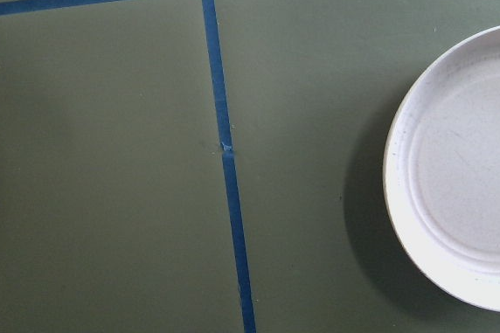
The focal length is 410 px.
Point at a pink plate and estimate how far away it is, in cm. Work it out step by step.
Location: (461, 184)
Edges: (446, 52), (446, 291)
Size in the image = 291 - 52 = 239 px
True size ≈ 18.3 cm
Depth = focal length · true size / size in the image = 410 · 18.3 / 239 = 31.4 cm
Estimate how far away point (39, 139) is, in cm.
32.9
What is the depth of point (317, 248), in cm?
34.0
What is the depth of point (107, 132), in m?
0.329
